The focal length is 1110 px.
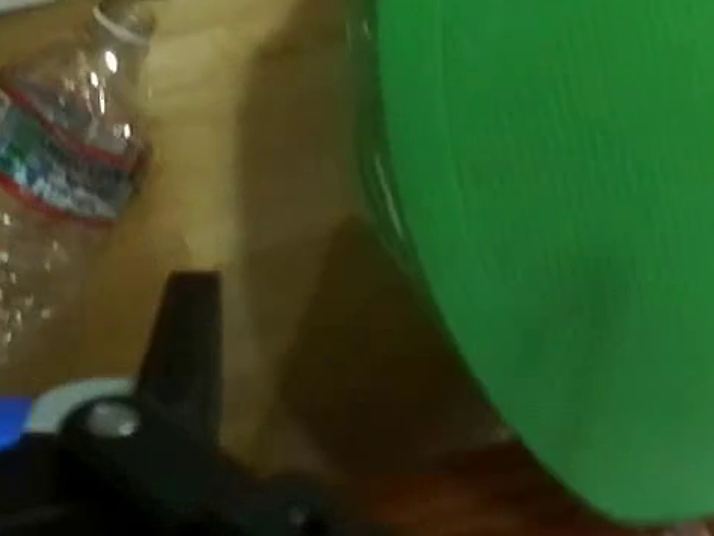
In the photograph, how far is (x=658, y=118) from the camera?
301 mm

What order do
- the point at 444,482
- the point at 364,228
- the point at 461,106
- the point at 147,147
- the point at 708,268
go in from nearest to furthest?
the point at 461,106
the point at 708,268
the point at 444,482
the point at 147,147
the point at 364,228

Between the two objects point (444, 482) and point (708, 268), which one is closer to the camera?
point (708, 268)

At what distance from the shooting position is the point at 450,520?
458 millimetres

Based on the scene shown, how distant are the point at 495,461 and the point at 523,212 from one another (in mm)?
179

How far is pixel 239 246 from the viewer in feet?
1.827

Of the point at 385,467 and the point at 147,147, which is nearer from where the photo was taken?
the point at 147,147

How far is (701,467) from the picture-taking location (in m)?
0.367

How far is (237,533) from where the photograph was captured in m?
0.091

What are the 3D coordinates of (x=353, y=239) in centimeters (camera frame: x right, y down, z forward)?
(-0.2, -1.5, 56.2)

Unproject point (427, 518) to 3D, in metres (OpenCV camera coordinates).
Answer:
(0.028, 0.101, 0.459)

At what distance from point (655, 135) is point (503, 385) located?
9.1 centimetres

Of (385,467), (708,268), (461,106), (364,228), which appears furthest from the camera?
(385,467)

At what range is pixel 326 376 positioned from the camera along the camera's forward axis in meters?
0.592

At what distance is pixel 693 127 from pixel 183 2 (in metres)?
0.273

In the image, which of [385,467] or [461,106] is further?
[385,467]

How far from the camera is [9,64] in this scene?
498 mm

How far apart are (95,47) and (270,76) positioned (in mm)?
82

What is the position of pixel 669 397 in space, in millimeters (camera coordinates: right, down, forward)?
(96, 40, 350)

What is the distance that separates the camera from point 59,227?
504mm

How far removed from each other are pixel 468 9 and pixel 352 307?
0.308m

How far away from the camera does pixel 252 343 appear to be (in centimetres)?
58.0

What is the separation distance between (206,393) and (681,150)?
0.209 meters
